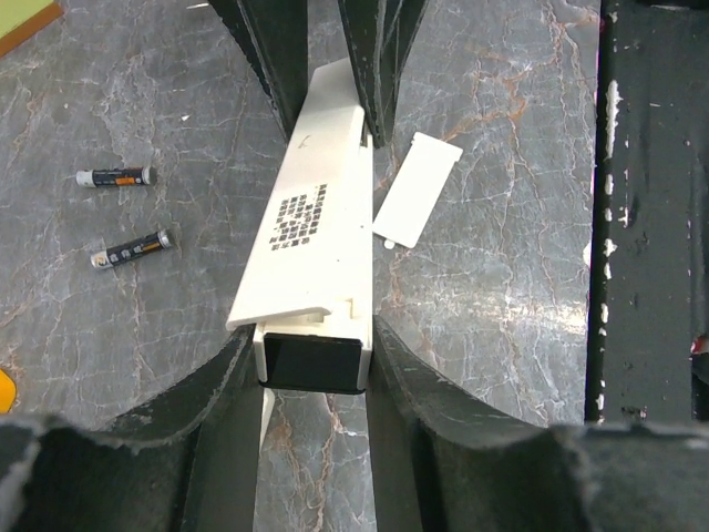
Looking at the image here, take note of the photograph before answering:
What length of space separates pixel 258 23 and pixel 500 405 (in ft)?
0.617

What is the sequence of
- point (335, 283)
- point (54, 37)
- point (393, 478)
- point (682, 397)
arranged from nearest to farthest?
1. point (393, 478)
2. point (335, 283)
3. point (682, 397)
4. point (54, 37)

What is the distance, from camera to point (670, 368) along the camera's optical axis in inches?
8.95

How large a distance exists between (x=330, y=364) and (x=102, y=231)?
190 mm

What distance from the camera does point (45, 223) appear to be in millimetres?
252

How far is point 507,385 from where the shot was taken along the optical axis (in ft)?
0.744

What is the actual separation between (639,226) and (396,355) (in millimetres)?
193

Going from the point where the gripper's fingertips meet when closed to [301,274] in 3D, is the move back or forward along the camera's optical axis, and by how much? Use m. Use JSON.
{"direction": "back", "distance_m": 0.023}

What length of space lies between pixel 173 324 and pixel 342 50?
0.181 meters

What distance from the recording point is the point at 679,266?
24.0cm

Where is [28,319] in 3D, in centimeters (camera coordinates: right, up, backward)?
(-17.2, -2.8, -23.8)

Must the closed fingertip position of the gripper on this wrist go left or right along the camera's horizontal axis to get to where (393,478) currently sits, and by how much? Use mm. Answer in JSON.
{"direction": "right", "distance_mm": 20}

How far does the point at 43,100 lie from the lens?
27.4 cm

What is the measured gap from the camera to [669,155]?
0.255 meters

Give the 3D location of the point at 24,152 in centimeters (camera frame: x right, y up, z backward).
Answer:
(-19.2, 6.6, -26.5)

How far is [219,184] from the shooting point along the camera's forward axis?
0.256 meters

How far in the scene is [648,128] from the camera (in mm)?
259

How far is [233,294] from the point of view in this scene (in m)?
0.240

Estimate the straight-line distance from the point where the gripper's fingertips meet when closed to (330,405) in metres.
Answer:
0.090

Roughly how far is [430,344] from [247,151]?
0.464 feet

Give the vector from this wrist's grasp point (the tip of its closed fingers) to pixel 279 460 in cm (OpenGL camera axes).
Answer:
(-2.2, -7.1, -7.1)

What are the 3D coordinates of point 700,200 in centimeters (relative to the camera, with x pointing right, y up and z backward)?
(17.1, 3.3, -24.8)

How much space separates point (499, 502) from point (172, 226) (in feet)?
0.774

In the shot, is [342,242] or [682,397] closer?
[342,242]

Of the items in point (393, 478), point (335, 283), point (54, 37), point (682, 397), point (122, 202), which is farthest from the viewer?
point (54, 37)

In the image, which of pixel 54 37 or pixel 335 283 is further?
pixel 54 37

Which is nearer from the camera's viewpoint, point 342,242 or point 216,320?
point 342,242
